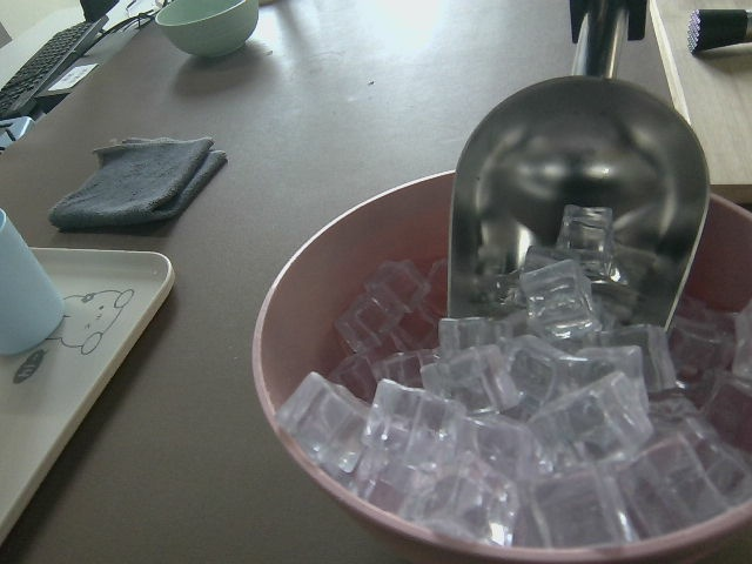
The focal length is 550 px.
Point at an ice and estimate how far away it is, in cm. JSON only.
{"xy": [557, 288], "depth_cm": 21.0}
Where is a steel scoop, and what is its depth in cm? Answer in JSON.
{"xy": [583, 140], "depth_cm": 22.5}
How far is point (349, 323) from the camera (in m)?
0.264
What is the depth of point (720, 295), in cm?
22.8
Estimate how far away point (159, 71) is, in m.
0.722
